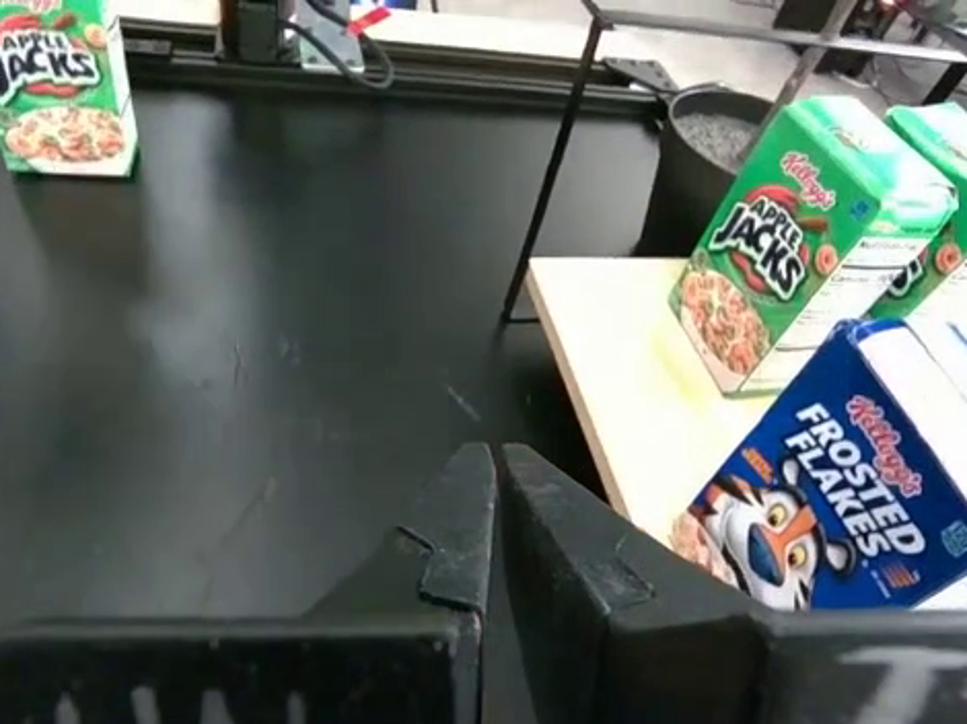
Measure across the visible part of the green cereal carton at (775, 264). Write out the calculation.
True span: about 12.6 cm
Opposite edges: (699, 351), (892, 134)
Span in pixels = sqrt((892 - 699)^2 + (351 - 134)^2) = 290 px
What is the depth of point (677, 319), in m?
0.368
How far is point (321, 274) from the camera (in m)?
0.411
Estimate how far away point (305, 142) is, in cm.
50.2
